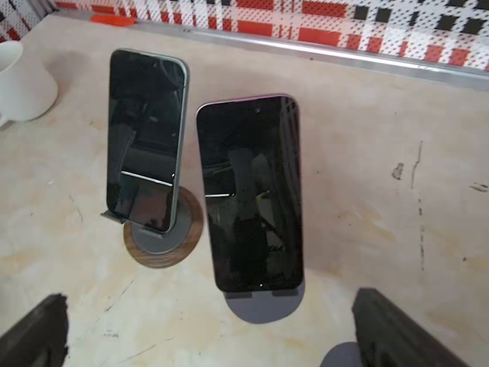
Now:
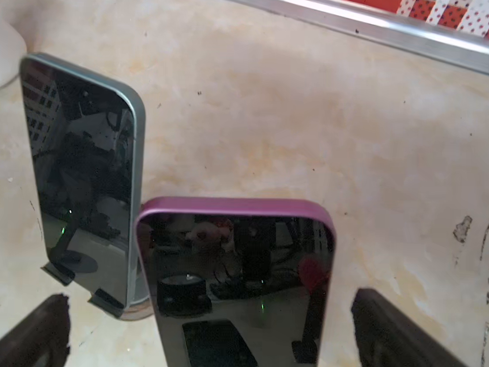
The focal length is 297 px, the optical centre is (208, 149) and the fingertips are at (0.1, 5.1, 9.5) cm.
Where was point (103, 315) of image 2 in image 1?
[140, 267]
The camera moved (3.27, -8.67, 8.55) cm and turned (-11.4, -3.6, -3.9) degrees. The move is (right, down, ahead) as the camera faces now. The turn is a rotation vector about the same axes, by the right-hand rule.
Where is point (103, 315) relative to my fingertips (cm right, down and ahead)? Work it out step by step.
Match in image 1: (140, 267)
Lens distortion: small
Corrected for the turn = (140, 267) rotated by (11.4, 3.6, 3.9) degrees = (157, 198)
Parallax in y = 198 − 315 = -117 px
Pixels from centre = 198 − 149 = 49 px
Depth = (focal length × move down − pixels from centre × move ahead) ÷ parallax = (297 × (-8.67) − 49 × 8.55) ÷ (-117) = (-2574.99 − 418.95) ÷ (-117) = -2993.94 ÷ (-117) = 25.6 cm
Right of the camera ≈ -9.1 cm
Down from the camera ≈ 13.3 cm
Offset = (right, down, depth) − fingertips = (-9.1, 13.3, 25.6) − (0.1, 5.1, 9.5) = (-9.2, 8.2, 16.1) cm
If I closed now, would that point be between the fingertips? no
